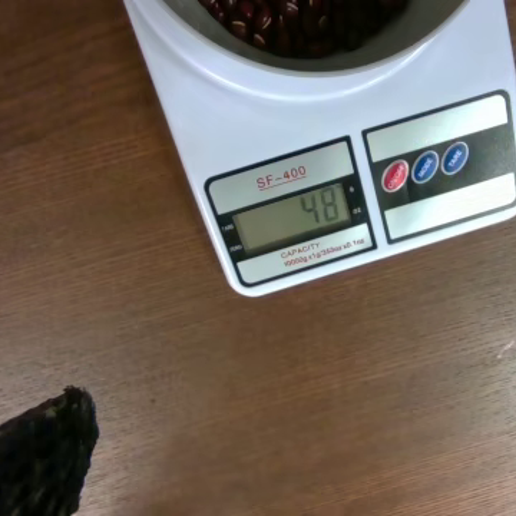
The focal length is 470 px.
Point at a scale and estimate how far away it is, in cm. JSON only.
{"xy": [351, 151], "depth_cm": 20.9}
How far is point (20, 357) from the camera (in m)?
0.241
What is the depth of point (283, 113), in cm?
20.1
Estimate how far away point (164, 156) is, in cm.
22.3
